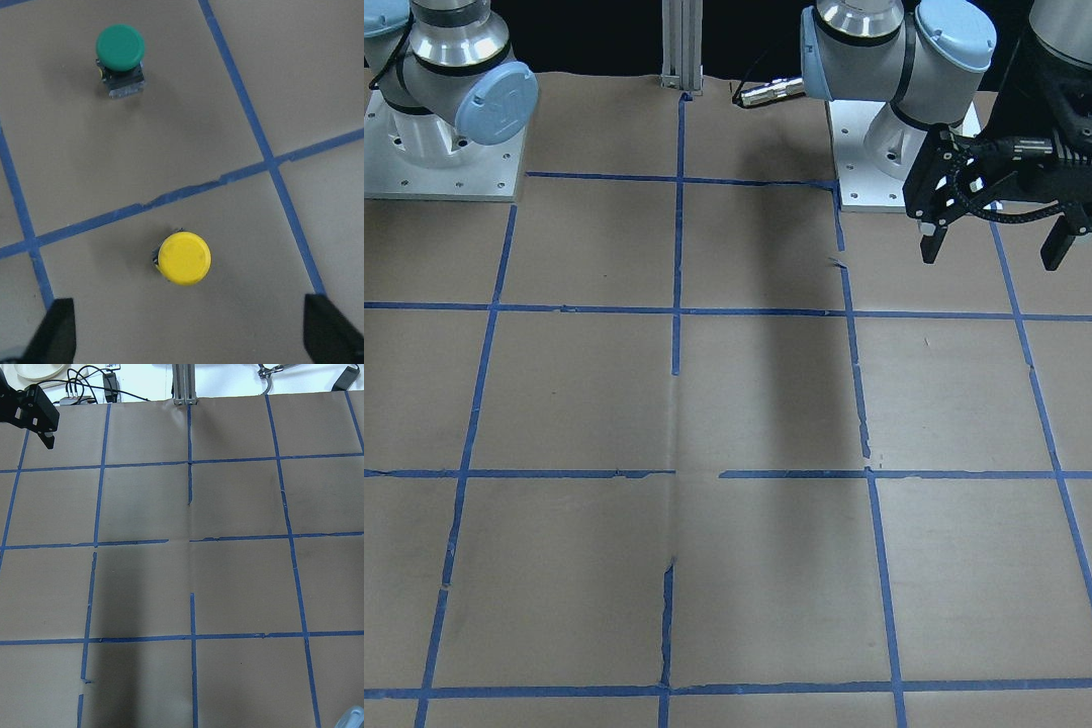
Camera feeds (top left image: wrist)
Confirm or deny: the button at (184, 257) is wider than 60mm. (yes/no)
No
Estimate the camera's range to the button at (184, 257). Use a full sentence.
The depth at the button at (184, 257) is 275mm.
